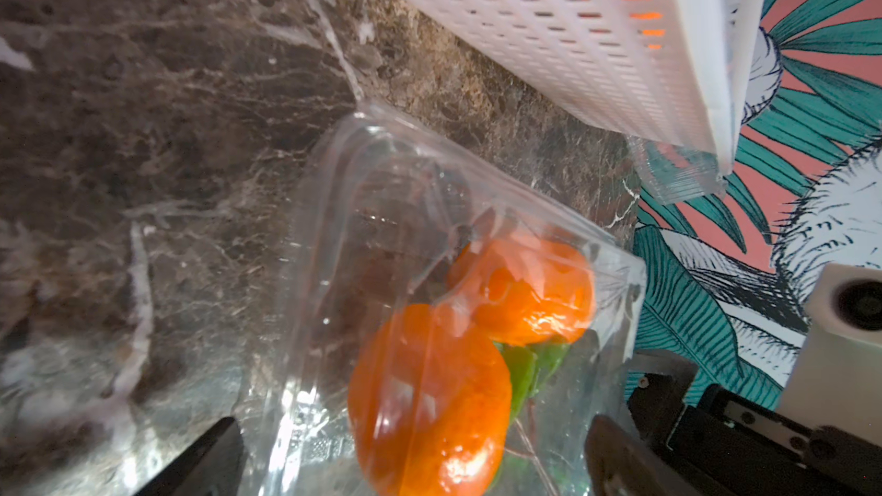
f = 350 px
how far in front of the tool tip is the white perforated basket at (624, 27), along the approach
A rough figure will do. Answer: 6 cm
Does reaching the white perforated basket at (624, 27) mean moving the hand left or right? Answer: right
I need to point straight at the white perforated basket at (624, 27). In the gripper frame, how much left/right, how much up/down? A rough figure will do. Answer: 6 cm right, then 9 cm up
